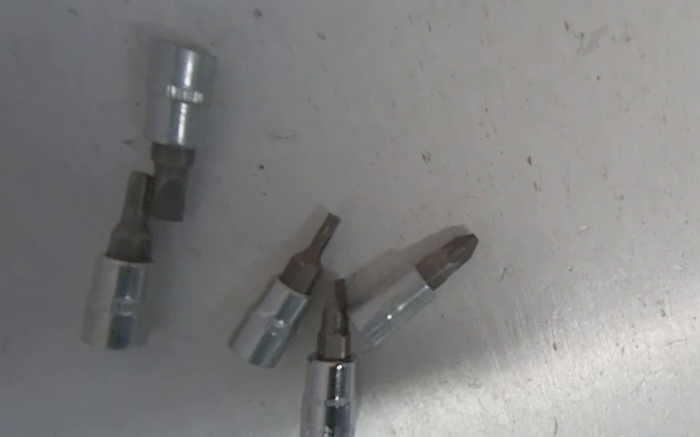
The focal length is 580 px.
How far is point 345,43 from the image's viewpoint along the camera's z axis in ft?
0.452

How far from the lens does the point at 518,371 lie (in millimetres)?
149

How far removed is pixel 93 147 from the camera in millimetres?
144

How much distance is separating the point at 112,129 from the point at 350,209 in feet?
0.160

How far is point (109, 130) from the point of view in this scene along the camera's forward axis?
0.143 metres

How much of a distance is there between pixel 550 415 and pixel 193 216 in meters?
0.100

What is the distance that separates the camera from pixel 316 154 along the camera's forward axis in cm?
14.2

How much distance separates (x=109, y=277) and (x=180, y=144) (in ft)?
0.095

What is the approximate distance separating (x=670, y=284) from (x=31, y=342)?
0.151m

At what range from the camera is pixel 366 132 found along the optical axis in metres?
0.141

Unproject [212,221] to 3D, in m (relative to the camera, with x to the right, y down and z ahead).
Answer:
(-0.028, 0.001, 0.146)

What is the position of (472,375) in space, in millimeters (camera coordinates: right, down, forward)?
(32, 39, 149)

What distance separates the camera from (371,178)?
143mm

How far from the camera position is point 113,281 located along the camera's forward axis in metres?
0.141

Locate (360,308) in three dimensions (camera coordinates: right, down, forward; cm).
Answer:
(0.4, 2.0, 14.2)

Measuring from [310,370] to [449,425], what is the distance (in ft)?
0.128

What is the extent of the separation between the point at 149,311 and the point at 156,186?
2.7 centimetres

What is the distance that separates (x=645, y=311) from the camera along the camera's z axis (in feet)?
0.477
